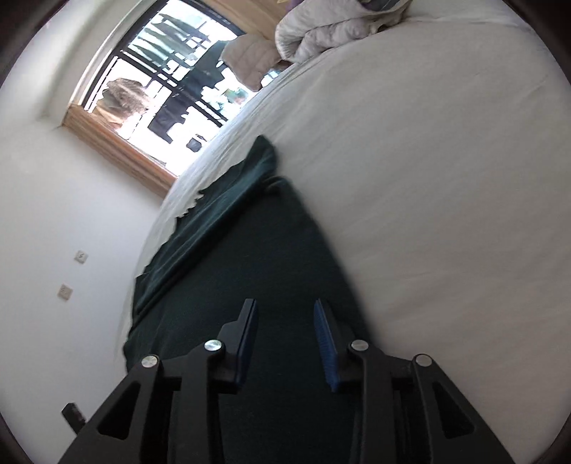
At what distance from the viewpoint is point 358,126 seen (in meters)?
0.195

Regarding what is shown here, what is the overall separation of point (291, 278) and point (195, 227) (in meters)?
0.252

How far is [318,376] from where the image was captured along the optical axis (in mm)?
105

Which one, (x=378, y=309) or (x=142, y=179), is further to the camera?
(x=142, y=179)

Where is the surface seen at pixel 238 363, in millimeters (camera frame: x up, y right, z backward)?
(-43, -17, -71)

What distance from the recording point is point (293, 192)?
0.205 meters

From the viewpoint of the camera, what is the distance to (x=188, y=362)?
65 mm

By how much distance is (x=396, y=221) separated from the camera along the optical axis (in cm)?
11.7

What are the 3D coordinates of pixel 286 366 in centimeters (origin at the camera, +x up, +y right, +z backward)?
(-7.3, 0.0, -11.9)

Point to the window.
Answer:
[171, 82]

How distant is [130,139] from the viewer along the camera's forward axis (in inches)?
101.28

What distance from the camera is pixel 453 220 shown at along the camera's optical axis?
9.1 cm

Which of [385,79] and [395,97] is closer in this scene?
[395,97]

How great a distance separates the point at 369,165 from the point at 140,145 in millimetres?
3856

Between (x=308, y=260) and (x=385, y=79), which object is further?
(x=385, y=79)

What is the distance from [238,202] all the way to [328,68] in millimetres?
478

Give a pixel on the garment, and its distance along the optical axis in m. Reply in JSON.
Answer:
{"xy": [257, 257], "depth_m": 0.191}

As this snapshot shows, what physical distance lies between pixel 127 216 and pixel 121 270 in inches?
24.59

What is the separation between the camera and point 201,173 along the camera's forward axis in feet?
2.323
